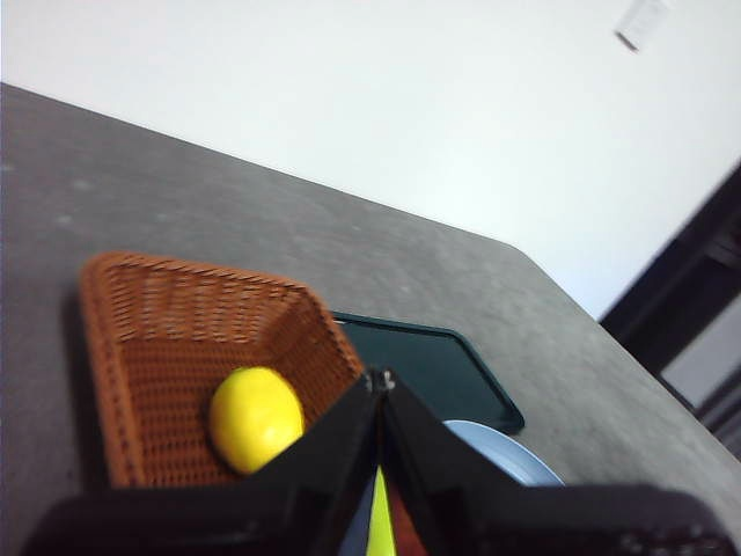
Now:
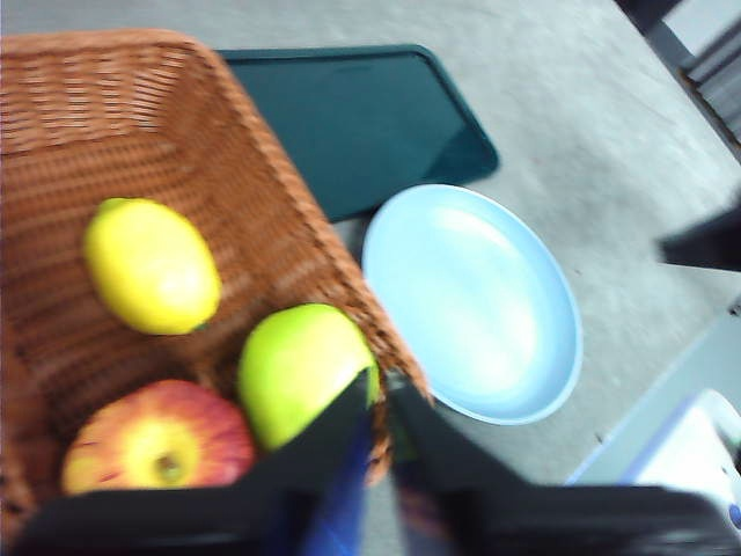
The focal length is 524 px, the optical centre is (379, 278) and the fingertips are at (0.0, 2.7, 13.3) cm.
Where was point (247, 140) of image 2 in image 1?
[335, 351]
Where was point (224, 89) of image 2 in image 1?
[323, 318]
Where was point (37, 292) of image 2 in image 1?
[166, 432]
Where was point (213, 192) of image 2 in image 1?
[299, 391]
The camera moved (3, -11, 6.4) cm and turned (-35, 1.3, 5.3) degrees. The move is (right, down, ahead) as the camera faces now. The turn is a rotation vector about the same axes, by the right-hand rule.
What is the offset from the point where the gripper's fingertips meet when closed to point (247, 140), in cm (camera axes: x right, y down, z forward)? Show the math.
In image 1: (335, 351)
Lens distortion: small
Corrected for the turn = (335, 351) rotated by (35, -1.3, -5.3) degrees = (308, 16)
Shift in y = 16 - 140 = -124 px
Pixels from centre = 16 - 278 = -262 px
Depth = (focal length * move down - pixels from centre * move ahead) / shift = (524 * (-11) - (-262) * 6.4) / (-124) = (-5764 - (-1676.8)) / (-124) = -4087.2 / (-124) = 33.0 cm
Right of the camera = (x - centre x) * depth / focal length = (247 - 379) * 33.0 / 524 = -8.3 cm
Down from the camera = (y - centre y) * depth / focal length = (140 - 278) * 33.0 / 524 = -8.7 cm
From the fingertips = (right, down, depth) - fingertips = (-8.3, -8.7, 33.0) - (0.0, 2.7, 13.3) = (-8.3, -11.4, 19.7) cm
Between the fingers? no
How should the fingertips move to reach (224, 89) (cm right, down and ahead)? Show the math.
In image 1: (323, 318)
Lens distortion: small
Corrected for the turn = (323, 318) rotated by (35, -1.3, -5.3) degrees = (289, -25)
Shift in y = -25 - 89 = -114 px
Pixels from centre = -25 - 278 = -303 px
Depth = (focal length * move down - pixels from centre * move ahead) / shift = (524 * (-11) - (-303) * 6.4) / (-114) = (-5764 - (-1939.2)) / (-114) = -3824.8 / (-114) = 33.6 cm
Right of the camera = (x - centre x) * depth / focal length = (224 - 379) * 33.6 / 524 = -9.9 cm
Down from the camera = (y - centre y) * depth / focal length = (89 - 278) * 33.6 / 524 = -12.1 cm
From the fingertips = (right, down, depth) - fingertips = (-9.9, -12.1, 33.6) - (0.0, 2.7, 13.3) = (-9.9, -14.8, 20.3) cm
Between the fingers? no
